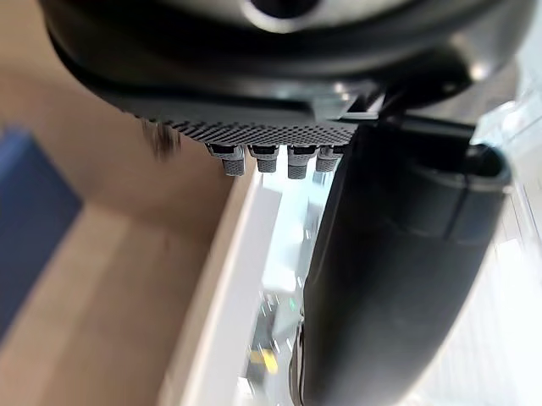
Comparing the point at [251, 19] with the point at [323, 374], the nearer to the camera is the point at [251, 19].
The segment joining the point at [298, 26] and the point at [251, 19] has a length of 0.007 metres.
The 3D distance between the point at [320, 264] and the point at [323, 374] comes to 0.028 metres.
